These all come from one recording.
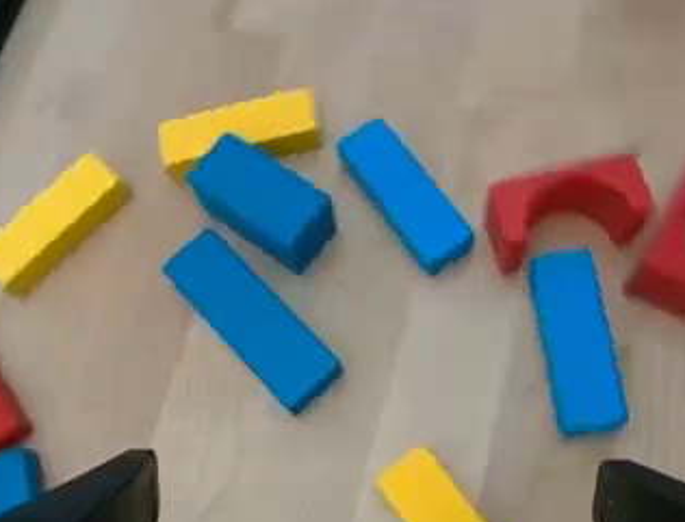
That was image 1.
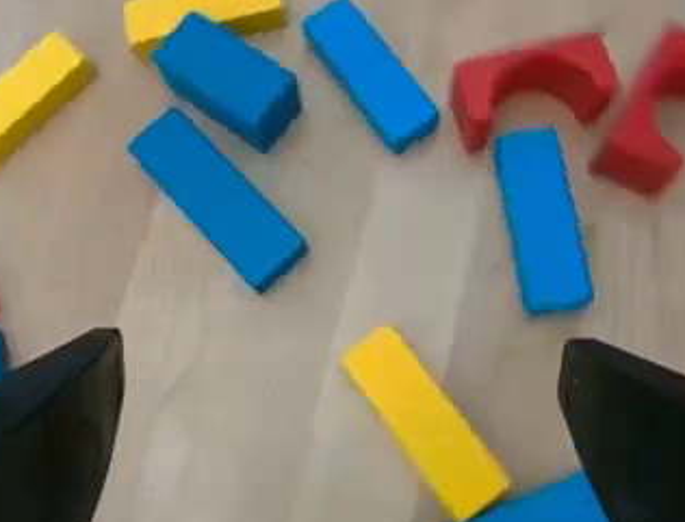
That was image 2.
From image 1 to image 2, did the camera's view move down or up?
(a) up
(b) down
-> b
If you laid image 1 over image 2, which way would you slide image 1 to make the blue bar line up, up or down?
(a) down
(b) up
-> b
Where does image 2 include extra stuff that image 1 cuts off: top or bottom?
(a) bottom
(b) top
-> a
